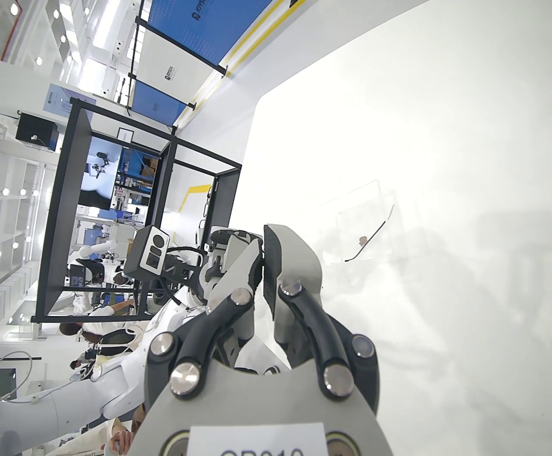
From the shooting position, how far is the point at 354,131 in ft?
1.096

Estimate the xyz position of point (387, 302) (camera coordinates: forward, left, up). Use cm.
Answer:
(25.2, -14.4, -8.4)

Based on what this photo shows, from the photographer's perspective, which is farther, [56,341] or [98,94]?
[98,94]

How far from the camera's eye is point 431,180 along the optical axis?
235 mm

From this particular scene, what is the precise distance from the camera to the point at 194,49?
9.543 feet

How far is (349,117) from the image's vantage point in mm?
347

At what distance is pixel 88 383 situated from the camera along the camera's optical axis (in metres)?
0.387

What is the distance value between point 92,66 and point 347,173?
237.79 inches

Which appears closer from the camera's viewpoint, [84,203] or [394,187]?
[394,187]

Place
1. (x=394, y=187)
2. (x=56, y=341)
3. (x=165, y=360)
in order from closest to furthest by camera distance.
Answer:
(x=165, y=360) < (x=394, y=187) < (x=56, y=341)

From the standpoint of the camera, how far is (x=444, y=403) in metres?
0.190

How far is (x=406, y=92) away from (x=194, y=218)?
292.2 cm

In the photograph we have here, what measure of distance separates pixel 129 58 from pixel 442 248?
578.1cm

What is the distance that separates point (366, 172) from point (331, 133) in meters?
0.121

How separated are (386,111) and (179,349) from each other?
377 millimetres

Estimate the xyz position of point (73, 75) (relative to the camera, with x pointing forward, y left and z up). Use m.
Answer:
(3.621, 3.947, 3.225)

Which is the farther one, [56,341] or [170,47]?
[56,341]

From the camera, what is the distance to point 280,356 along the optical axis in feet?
1.233

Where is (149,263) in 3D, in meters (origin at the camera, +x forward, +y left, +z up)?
(0.246, 0.146, -0.035)

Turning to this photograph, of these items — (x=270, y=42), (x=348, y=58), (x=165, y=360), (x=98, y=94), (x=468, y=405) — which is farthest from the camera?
(x=98, y=94)

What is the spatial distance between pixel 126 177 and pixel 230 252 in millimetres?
4881

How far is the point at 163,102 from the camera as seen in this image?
4.052 meters

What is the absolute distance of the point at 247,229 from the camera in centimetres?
54.2
